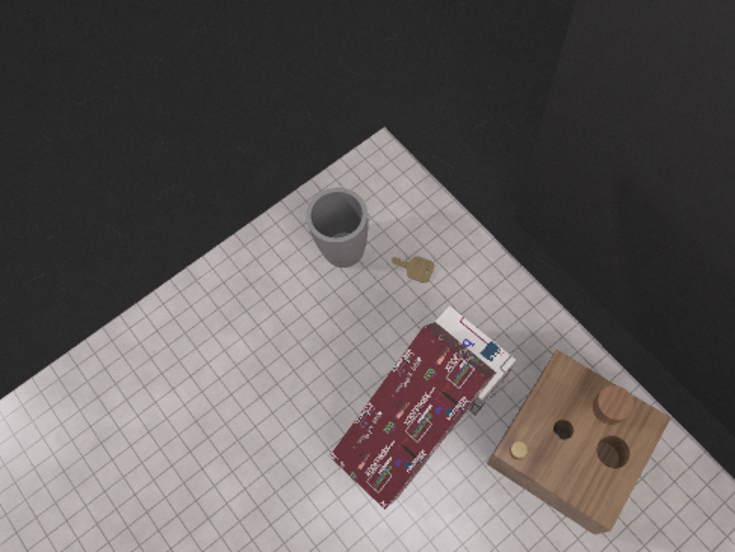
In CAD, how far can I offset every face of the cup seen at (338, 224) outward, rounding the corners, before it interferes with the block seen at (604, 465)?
0.21 m

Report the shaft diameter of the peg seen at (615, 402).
0.03 m

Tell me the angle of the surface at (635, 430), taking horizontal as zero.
0°

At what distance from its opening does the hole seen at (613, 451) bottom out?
0.03 m

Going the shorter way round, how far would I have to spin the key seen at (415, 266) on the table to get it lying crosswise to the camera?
23°

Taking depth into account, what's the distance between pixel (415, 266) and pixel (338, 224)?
0.09 m

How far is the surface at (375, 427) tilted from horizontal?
34°

